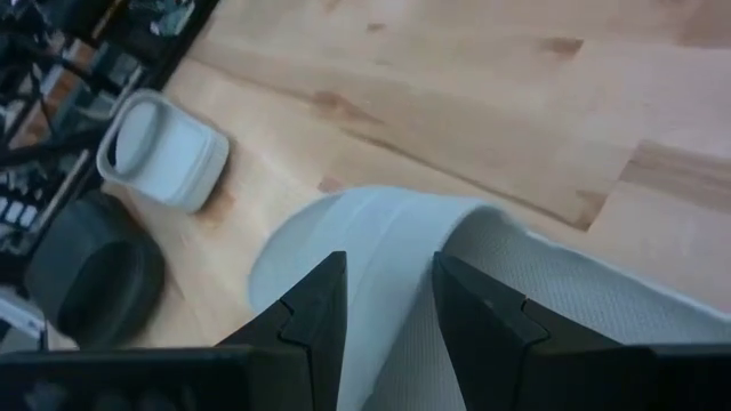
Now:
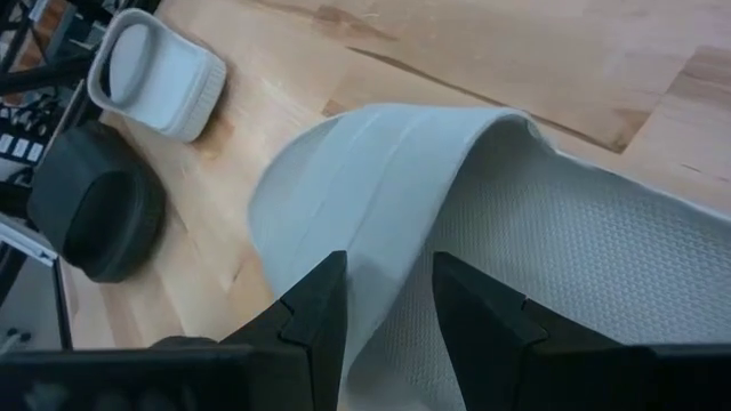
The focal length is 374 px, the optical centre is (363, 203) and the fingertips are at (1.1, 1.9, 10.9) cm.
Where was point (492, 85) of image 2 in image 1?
[471, 167]
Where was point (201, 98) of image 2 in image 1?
[205, 172]
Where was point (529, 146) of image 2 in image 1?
[502, 231]
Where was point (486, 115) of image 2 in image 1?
[465, 205]
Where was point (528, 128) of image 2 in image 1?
[501, 217]
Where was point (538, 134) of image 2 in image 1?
[510, 221]
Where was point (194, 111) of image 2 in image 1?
[198, 184]
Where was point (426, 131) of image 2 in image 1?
[415, 213]
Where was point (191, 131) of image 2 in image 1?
[194, 202]
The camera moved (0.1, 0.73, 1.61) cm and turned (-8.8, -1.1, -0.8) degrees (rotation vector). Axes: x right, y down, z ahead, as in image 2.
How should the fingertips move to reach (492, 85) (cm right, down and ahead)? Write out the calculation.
In image 1: (471, 167)
Lens distortion: small
Without the rotation = (471, 167) rotated by (8.8, 1.1, 0.8) degrees = (483, 109)
Shift in y = 109 - 85 = 24 px
Pixels from centre = 109 - 203 = -94 px
Depth = (focal length * move down - pixels from centre * move ahead) / shift = (374 * 0.73 - (-94) * 1.61) / 24 = (273.02 - (-151.34)) / 24 = 424.36 / 24 = 17.7 cm
Right of the camera = (x - centre x) * depth / focal length = (492 - 363) * 17.7 / 374 = 6.1 cm
Down from the camera = (y - centre y) * depth / focal length = (85 - 203) * 17.7 / 374 = -5.6 cm
Offset = (right, down, depth) - fingertips = (6.1, -5.6, 17.7) - (1.1, 1.9, 10.9) = (5.0, -7.5, 6.8) cm
Between the fingers? no
